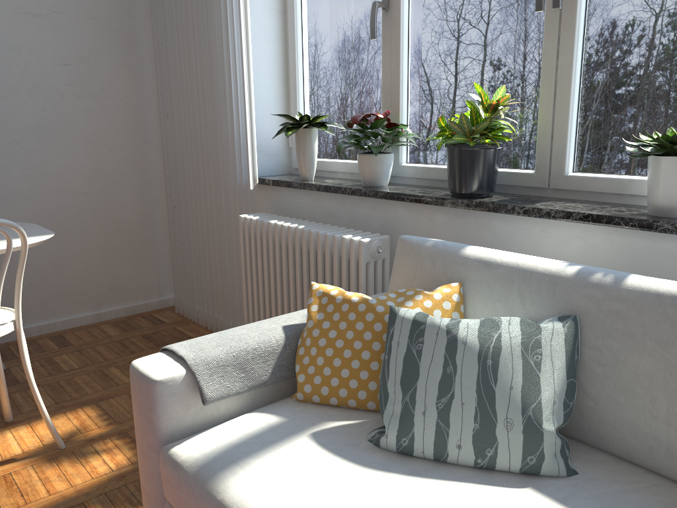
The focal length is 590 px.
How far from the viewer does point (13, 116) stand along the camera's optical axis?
3212mm

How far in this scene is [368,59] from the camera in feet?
8.56

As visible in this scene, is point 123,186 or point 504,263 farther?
point 123,186

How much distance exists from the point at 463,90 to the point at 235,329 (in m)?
1.28

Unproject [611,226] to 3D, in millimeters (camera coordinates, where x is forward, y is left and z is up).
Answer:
(1610, -751, 104)

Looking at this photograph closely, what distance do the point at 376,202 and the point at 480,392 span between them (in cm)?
121

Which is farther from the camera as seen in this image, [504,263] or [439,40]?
[439,40]

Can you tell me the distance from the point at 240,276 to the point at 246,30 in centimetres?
122

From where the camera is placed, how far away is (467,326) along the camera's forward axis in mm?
1356

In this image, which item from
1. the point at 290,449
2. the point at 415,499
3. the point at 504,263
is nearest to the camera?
the point at 415,499

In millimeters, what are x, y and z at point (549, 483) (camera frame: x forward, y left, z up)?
(1201, -433, -450)

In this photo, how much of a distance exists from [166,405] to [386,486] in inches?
23.2

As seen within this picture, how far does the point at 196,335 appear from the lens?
3.42 m

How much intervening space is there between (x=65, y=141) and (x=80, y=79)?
1.22ft

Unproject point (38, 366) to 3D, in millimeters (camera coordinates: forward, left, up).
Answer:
(3012, 1541, -527)

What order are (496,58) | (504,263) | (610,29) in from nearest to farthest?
(504,263) → (610,29) → (496,58)

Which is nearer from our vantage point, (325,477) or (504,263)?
(325,477)

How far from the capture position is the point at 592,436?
1.33 meters

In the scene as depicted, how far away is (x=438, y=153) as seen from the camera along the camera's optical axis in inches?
94.3

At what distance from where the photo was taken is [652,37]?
1.72 m

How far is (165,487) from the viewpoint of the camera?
56.4 inches

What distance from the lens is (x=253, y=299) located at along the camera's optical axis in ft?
9.22

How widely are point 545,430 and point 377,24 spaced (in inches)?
75.8
